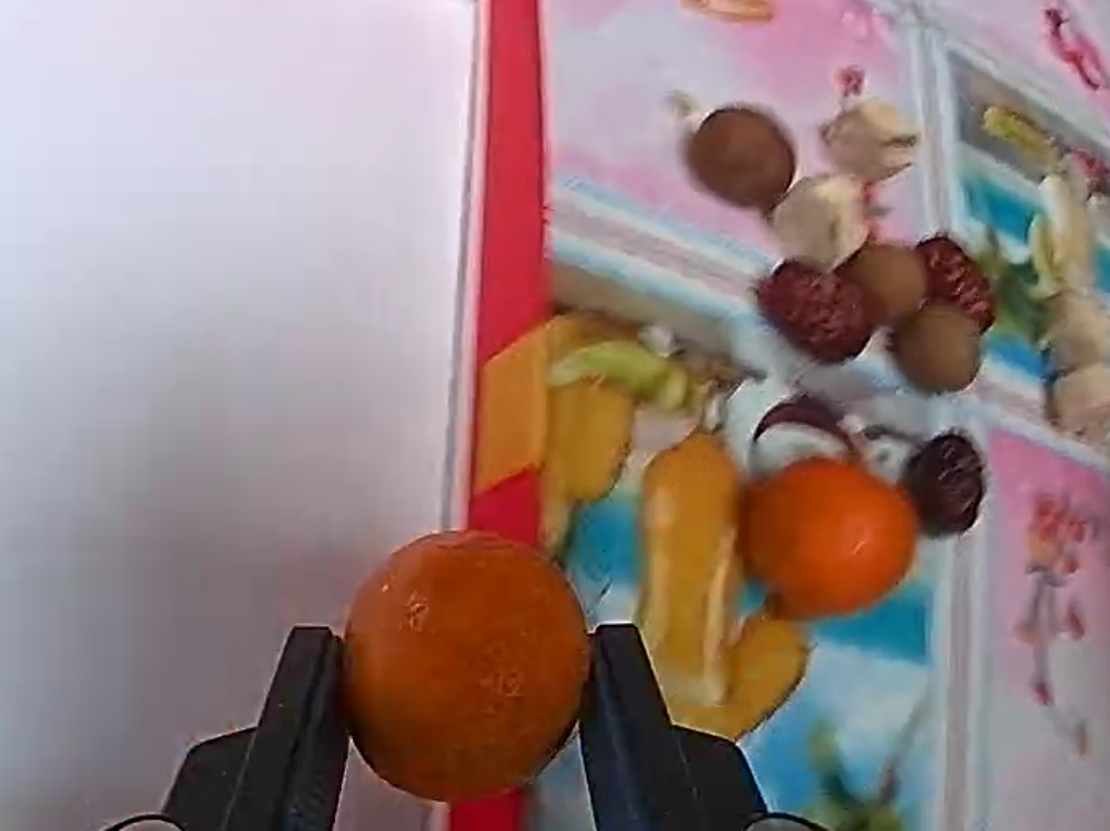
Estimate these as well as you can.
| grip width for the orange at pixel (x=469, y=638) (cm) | 3 |
